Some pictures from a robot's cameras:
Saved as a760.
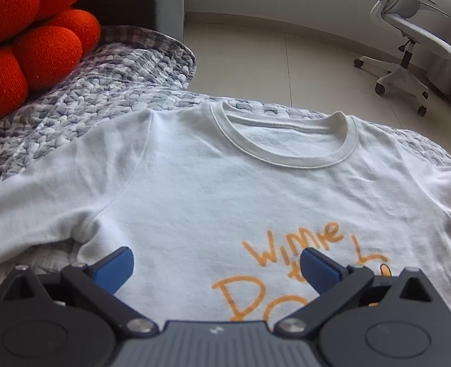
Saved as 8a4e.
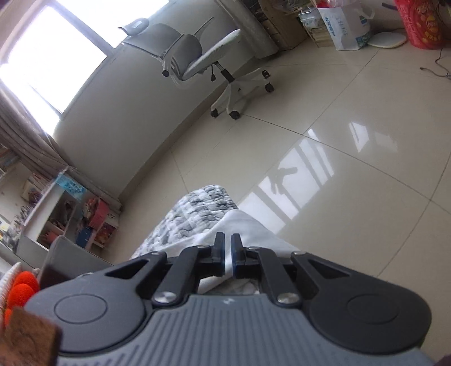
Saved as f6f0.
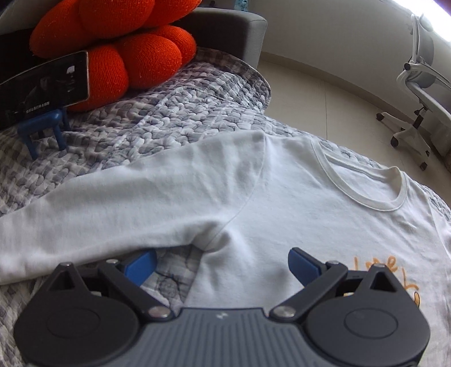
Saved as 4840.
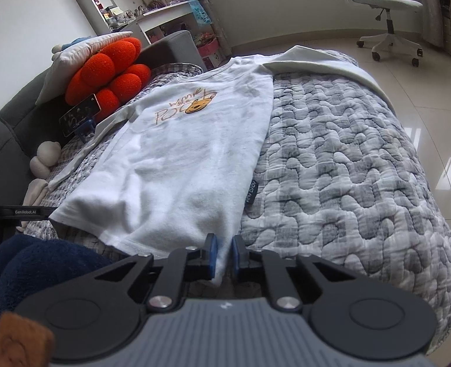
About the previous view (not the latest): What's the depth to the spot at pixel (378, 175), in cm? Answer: Estimated at 24.1 cm.
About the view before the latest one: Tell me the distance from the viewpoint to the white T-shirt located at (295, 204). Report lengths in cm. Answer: 18.7 cm or so.
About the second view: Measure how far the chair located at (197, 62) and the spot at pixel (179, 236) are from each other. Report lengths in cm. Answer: Looks like 125.0 cm.
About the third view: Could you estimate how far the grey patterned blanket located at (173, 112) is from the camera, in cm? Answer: About 28.2 cm from the camera.
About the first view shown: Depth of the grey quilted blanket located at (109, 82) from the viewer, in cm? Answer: 34.1 cm from the camera.
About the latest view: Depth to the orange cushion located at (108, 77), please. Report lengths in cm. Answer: Approximately 61.8 cm.
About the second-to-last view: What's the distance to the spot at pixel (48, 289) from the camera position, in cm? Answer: Maybe 5.7 cm.
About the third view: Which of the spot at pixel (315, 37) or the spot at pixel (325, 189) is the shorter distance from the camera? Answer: The spot at pixel (325, 189), I think.
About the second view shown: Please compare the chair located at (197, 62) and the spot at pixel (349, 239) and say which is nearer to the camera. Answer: The spot at pixel (349, 239) is closer to the camera.
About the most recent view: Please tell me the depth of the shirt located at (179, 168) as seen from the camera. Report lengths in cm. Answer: 24.9 cm from the camera.
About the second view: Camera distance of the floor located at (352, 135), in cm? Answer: The floor located at (352, 135) sits about 66.3 cm away.
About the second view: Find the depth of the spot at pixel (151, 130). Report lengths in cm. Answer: Depth: 184.1 cm.
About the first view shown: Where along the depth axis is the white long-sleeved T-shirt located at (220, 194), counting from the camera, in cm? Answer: 20.0 cm.
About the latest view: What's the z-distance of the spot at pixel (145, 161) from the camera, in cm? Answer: Depth: 29.3 cm.
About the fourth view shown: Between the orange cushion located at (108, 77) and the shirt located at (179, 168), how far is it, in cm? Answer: The distance is about 62.2 cm.
